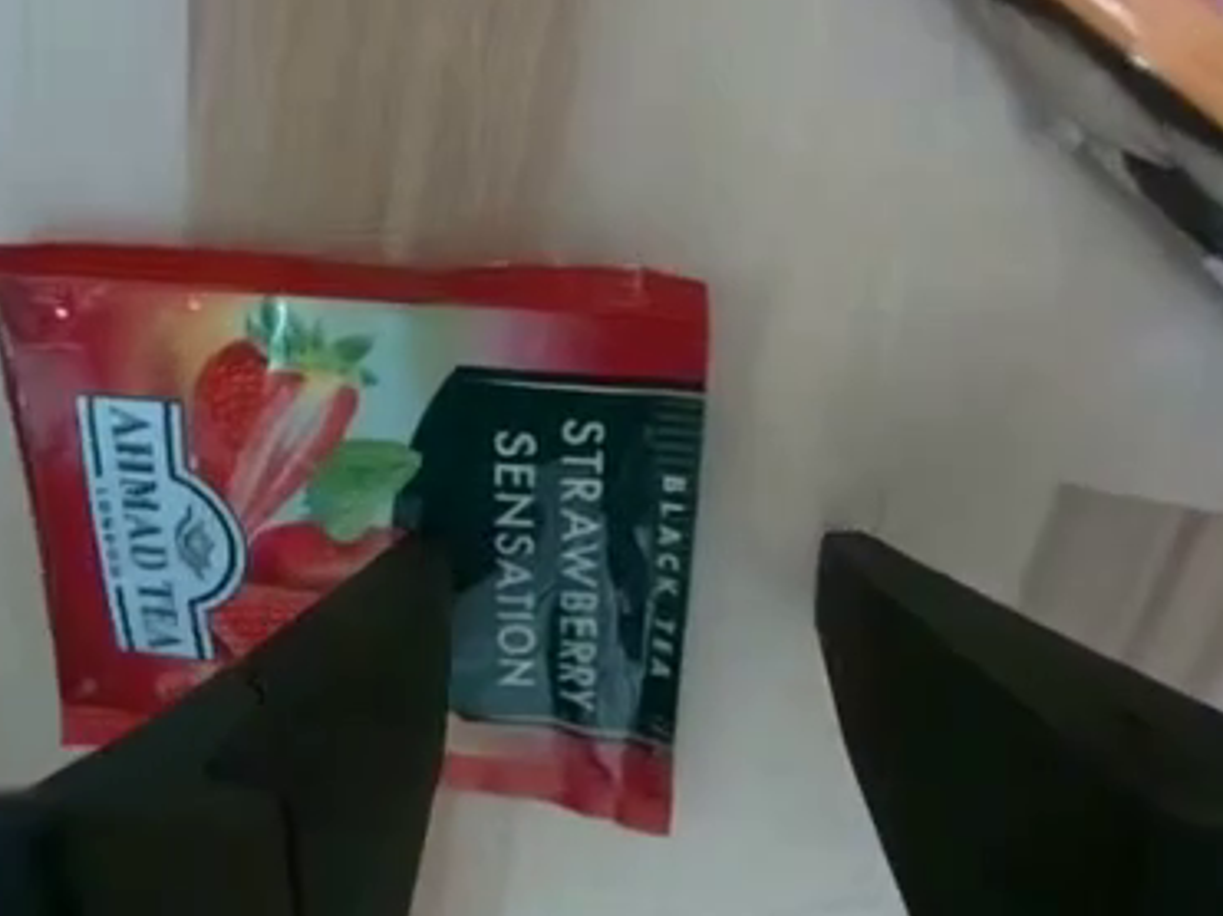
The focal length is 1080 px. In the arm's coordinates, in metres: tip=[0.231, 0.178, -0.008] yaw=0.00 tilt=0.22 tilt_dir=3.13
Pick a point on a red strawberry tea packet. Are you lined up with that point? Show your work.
Red strawberry tea packet: pixel (337, 525)
Spot straight below the gripper: (638, 563)
Error right in the image ~ -0.028 m
Error up in the image ~ 0.006 m
Image right, in the arm's axes = (cos(yaw), sin(yaw)) = (cos(0.00), sin(0.00)) = (1.000, 0.000)
Image up, in the arm's axes = (-sin(yaw), cos(yaw)) = (0.000, 1.000)
Move = error right * image right + error up * image up = -0.028 * (1.000, 0.000) + 0.006 * (0.000, 1.000) = (-0.028, 0.006) m
New position = tip + move = (0.231, 0.178) + (-0.028, 0.006) = (0.203, 0.184) m
Distance to move = sqrt((-0.028)**2 + 0.006**2) = 0.029 m
Lined up (within 0.02 m)? 0.029 >= 0.02, so no
